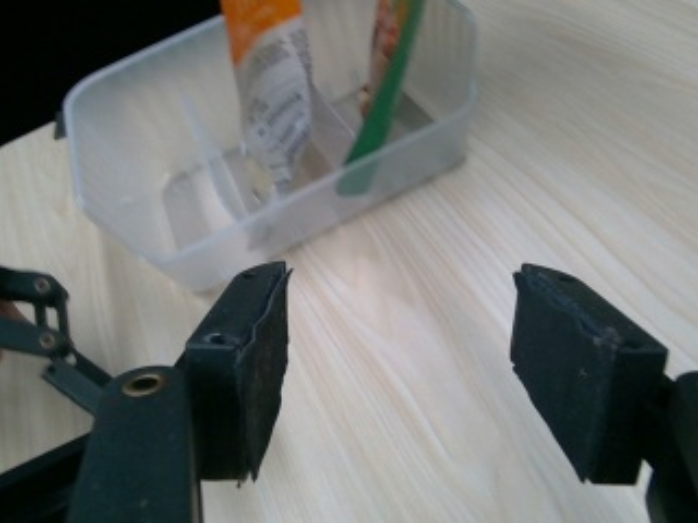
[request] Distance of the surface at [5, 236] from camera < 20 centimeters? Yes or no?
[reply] no
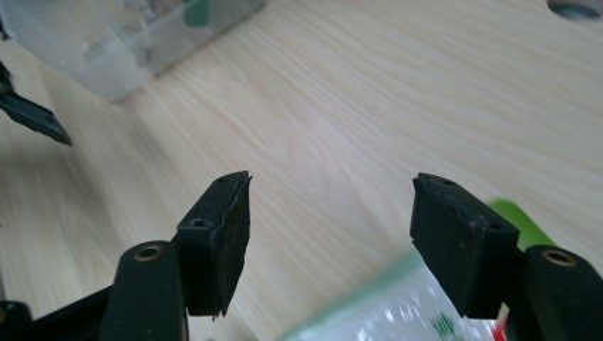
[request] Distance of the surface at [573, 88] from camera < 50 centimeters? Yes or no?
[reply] yes
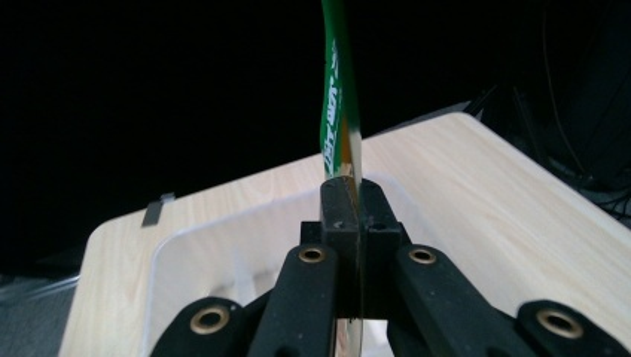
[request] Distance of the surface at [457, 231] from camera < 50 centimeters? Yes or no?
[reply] yes
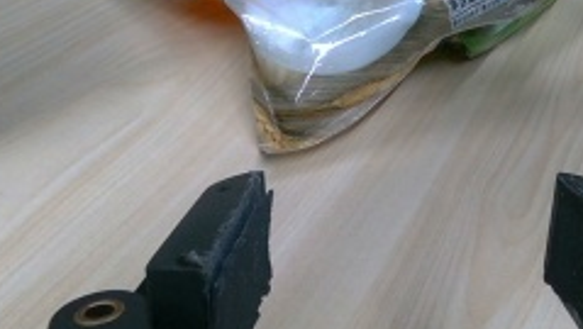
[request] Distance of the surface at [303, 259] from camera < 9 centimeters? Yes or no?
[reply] no
